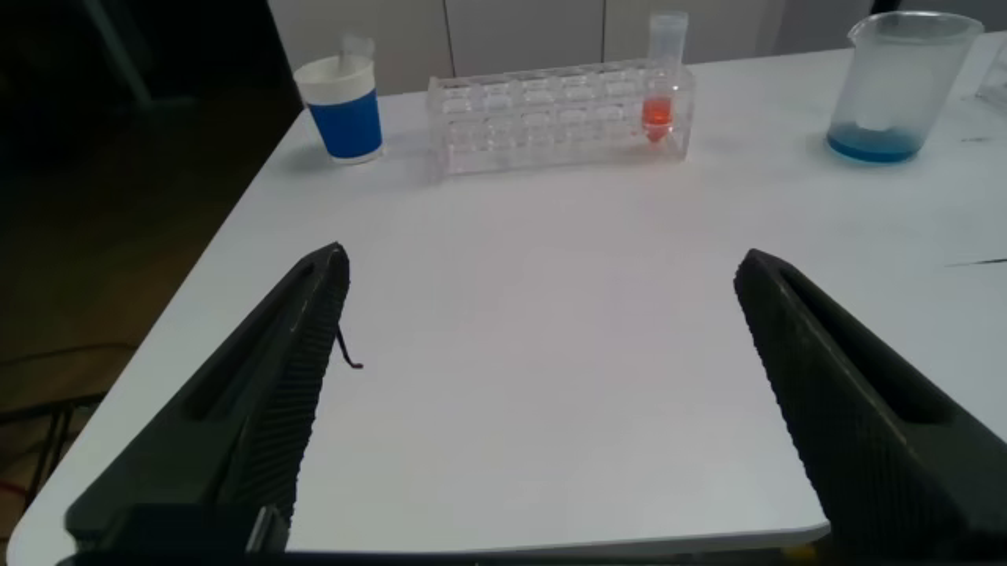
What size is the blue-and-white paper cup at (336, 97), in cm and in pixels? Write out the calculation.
Real span ≈ 10.7 cm
Edge pixels: (332, 58), (345, 162)
Apparent span = √((345 - 332)² + (162 - 58)²) = 105 px
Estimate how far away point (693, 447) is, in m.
0.27
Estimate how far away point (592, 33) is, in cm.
130.0
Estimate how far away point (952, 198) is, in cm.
39.6
